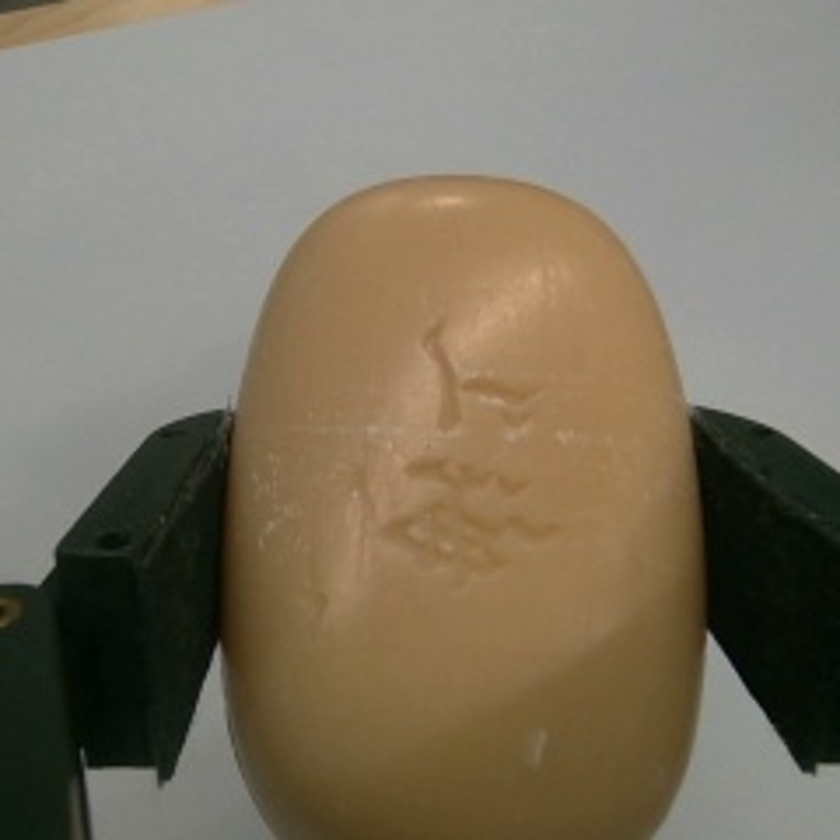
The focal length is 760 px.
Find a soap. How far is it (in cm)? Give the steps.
Pixel: (463, 530)
Edges: (229, 507), (698, 507)
Size in the image = 698 − 229 = 469 px
Physical size ≈ 5.2 cm
Depth = focal length × physical size / size in the image = 760 × 5.2 / 469 = 8.4 cm
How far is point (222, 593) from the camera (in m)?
0.09
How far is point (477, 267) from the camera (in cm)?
8.8
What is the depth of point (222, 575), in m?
0.09
